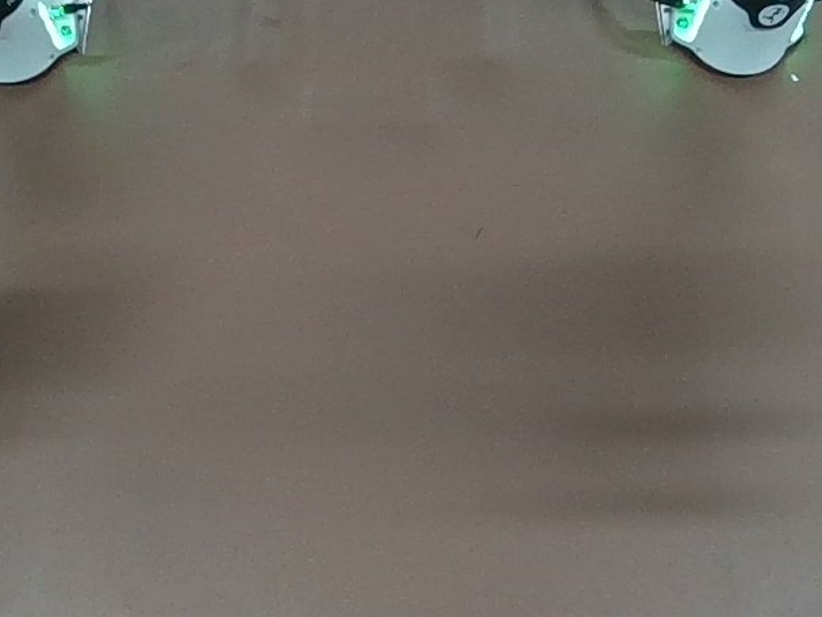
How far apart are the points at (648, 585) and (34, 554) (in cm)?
72.2
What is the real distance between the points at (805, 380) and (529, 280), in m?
0.363
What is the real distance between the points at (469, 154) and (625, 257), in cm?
25.7
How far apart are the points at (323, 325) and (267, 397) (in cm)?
11.9
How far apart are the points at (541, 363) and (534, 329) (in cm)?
4.8
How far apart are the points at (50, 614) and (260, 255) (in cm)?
51.2
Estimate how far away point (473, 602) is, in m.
1.028
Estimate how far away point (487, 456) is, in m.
1.088
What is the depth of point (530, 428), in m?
1.100
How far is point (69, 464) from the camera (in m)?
1.101
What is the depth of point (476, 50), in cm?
128.9
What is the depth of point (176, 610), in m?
1.032
